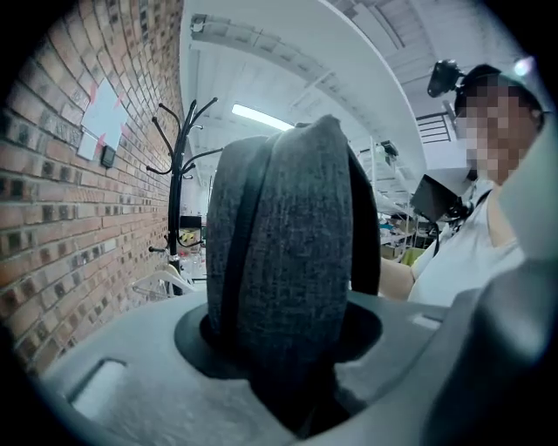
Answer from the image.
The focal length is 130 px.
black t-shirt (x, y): can't see any black t-shirt
rack position in the image: (175, 192)
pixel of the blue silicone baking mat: can't see any blue silicone baking mat
